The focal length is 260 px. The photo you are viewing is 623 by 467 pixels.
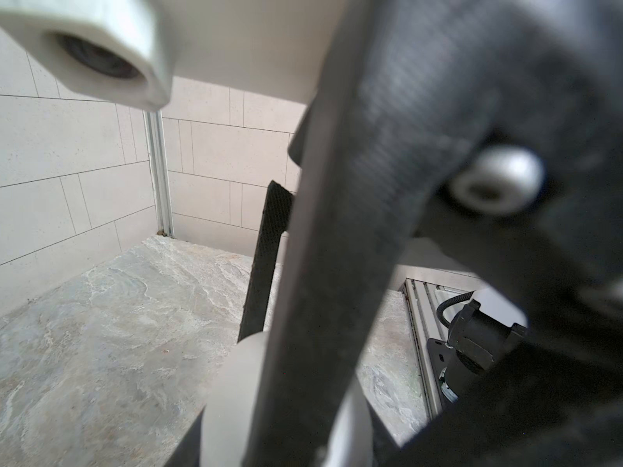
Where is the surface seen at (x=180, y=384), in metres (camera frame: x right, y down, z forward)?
(-0.191, 0.205, 0.353)

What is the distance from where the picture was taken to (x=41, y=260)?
0.473 m

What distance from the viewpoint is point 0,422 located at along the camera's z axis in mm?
269

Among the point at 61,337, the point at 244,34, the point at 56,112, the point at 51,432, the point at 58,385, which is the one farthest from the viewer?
the point at 56,112

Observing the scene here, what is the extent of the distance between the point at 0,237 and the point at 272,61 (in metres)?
0.633

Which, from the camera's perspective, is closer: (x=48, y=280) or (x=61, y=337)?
(x=61, y=337)

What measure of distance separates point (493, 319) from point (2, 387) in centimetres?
66.3

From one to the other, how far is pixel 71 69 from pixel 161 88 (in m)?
0.024

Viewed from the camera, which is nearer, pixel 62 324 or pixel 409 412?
pixel 409 412

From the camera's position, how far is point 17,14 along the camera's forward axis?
49 millimetres

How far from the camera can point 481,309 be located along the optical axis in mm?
371

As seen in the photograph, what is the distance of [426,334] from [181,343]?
45.4 cm

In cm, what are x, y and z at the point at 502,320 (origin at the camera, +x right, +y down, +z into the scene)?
(25.0, 10.8, 36.5)

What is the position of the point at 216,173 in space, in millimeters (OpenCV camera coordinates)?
(-269, -154, 715)

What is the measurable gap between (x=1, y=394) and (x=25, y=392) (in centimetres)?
2.8

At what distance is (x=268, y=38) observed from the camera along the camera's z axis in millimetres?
64

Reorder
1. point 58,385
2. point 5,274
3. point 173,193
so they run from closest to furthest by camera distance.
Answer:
point 58,385 → point 5,274 → point 173,193

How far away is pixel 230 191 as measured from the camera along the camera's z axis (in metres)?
0.726

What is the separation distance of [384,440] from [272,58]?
10.3cm

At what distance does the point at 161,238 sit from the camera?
72.3 centimetres

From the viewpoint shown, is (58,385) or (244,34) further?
(58,385)

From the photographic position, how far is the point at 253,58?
0.236 ft

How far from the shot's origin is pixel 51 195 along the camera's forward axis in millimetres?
477
